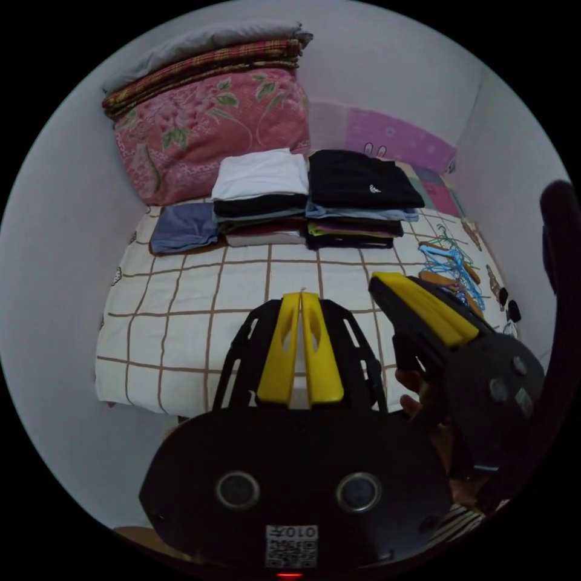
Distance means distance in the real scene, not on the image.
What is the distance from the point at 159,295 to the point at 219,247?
0.46 meters

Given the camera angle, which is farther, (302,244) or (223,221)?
(302,244)

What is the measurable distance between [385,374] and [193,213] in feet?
4.73

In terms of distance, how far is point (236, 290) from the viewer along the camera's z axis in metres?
0.84

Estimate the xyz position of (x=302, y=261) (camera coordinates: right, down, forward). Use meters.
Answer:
(0.055, -0.189, 0.934)

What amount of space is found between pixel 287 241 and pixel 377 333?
2.325ft

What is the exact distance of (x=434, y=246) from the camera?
1.06 metres

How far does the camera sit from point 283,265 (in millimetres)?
915

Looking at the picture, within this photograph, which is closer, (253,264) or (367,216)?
(367,216)

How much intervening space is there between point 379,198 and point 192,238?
1010 millimetres

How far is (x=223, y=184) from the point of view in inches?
25.24

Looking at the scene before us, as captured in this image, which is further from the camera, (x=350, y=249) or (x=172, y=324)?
(x=350, y=249)

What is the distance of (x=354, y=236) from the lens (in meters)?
0.91

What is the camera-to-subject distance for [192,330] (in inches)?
29.34

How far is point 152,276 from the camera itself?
849 mm

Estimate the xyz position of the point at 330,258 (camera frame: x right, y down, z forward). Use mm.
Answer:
(221, -214, 956)

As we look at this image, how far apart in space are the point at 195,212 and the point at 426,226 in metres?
1.89

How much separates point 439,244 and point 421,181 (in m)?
1.27

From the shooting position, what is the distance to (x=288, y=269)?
910 mm

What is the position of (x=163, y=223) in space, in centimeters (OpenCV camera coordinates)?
(-86.2, -48.6, 88.2)

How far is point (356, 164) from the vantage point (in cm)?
68.9
